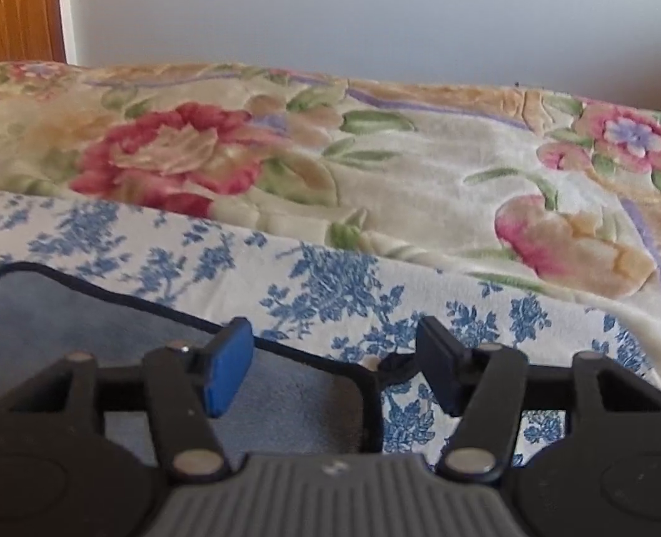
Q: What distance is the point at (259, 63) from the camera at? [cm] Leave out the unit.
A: 148
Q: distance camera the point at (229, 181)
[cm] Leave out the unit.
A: 48
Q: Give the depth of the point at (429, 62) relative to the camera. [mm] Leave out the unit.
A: 1329
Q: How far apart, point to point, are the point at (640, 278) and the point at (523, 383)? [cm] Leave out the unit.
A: 36
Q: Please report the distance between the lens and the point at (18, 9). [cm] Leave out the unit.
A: 126
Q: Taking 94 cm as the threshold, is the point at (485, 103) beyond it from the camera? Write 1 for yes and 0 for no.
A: 0
